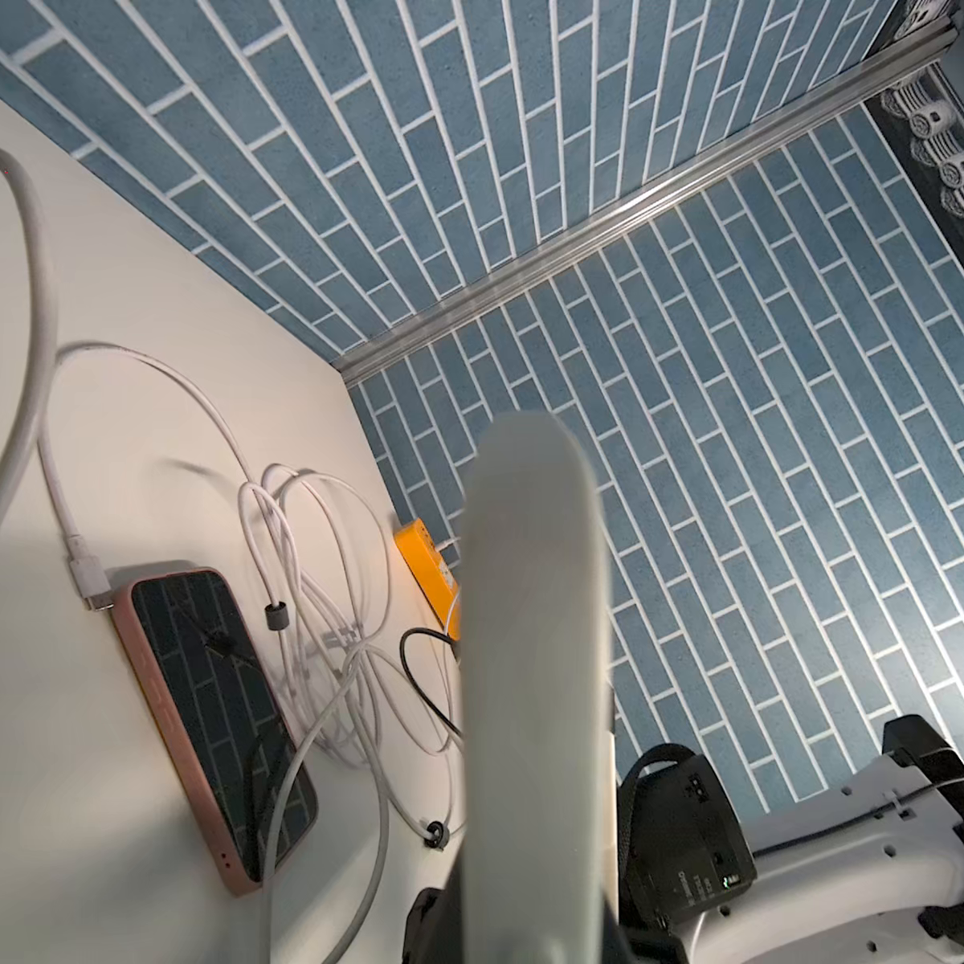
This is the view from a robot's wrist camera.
<question>What size is the pink phone along its longest edge? [metres] Digits only.</question>
<answer>0.129</answer>
